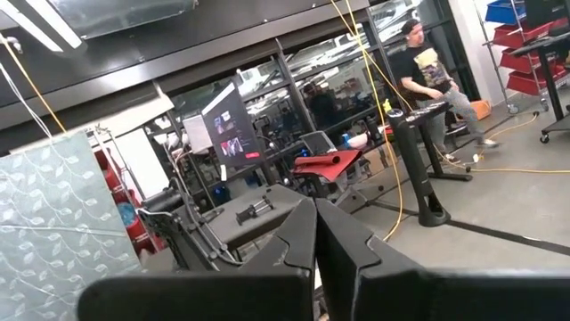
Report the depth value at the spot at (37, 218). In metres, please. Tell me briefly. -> From the lens, the spot at (37, 218) is about 1.785 metres away.
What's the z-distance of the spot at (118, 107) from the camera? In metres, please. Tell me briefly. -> The z-distance from the camera to the spot at (118, 107) is 3.154 metres.
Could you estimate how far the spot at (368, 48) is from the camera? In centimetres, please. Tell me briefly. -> From where the picture was taken, the spot at (368, 48) is about 420.3 centimetres away.
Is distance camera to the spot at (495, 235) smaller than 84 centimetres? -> no
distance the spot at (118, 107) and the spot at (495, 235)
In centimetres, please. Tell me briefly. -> distance from the spot at (118, 107) to the spot at (495, 235) is roughly 369.1 centimetres
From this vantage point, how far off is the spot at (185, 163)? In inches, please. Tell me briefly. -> The camera sees the spot at (185, 163) at a depth of 137.6 inches.
